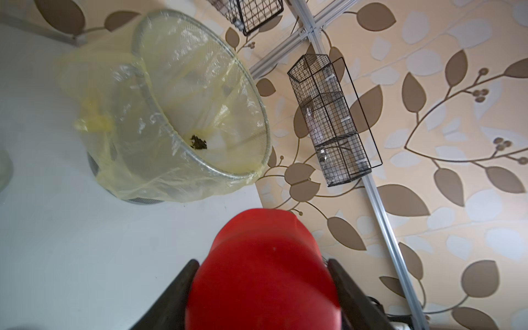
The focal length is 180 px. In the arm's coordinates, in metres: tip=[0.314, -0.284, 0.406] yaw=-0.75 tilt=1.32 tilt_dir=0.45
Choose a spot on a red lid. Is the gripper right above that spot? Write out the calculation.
Red lid: pixel (262, 271)
Spot straight below the gripper: (263, 269)
Error right in the image ≈ -0.021 m
Error up in the image ≈ -0.004 m
Image right, in the arm's axes = (cos(yaw), sin(yaw)) = (cos(-0.75), sin(-0.75)) = (0.732, -0.682)
Image up, in the arm's axes = (-sin(yaw), cos(yaw)) = (0.682, 0.732)
Move = error right · image right + error up · image up = -0.021 · (0.732, -0.682) + (-0.004) · (0.682, 0.732) = (-0.018, 0.011) m
Goal = tip + move = (0.314, -0.284) + (-0.018, 0.011) = (0.296, -0.273) m
Distance to move = √((-0.018)² + 0.011²) = 0.021 m
Lined up (within 0.02 m)? 0.021 ≥ 0.02, so no
